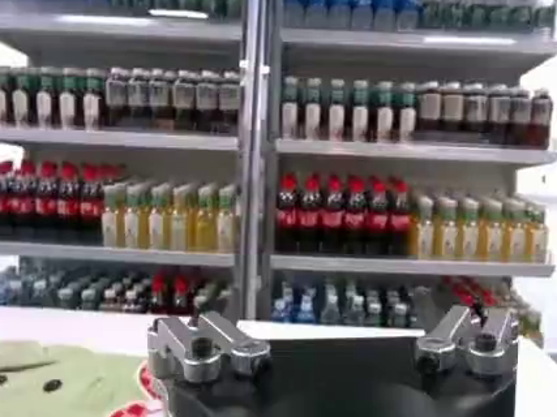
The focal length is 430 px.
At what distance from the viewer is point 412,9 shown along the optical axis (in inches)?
52.11

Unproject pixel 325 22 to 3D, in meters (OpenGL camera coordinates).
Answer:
(0.153, 0.598, -1.382)

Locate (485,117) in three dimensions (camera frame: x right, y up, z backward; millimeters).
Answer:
(652, 285, -1299)

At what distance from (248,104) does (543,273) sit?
103.6 centimetres

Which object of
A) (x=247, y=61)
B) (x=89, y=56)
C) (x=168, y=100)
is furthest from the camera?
(x=89, y=56)

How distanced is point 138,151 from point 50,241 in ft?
1.455

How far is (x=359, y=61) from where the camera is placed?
150.2cm

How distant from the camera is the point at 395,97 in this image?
1.333 metres

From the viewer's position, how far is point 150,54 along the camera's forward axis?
1.581m

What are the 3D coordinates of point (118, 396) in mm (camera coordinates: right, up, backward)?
(-152, -180, -426)

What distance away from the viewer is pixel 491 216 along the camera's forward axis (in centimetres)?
129.0

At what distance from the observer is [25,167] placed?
1.511 m

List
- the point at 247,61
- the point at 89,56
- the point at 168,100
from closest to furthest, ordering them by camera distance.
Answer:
the point at 247,61 → the point at 168,100 → the point at 89,56

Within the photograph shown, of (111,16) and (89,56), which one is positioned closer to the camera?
(111,16)

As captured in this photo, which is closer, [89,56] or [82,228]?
[82,228]

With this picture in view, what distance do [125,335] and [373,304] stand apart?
0.916 meters

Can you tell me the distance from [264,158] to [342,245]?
1.206 ft

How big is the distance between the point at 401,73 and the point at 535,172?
66.3 centimetres

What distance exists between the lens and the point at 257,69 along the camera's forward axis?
125.3 centimetres

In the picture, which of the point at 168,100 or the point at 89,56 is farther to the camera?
the point at 89,56

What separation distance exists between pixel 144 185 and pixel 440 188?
1.053 meters

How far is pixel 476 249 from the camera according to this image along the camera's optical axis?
130.5 centimetres

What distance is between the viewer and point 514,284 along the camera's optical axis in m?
1.655
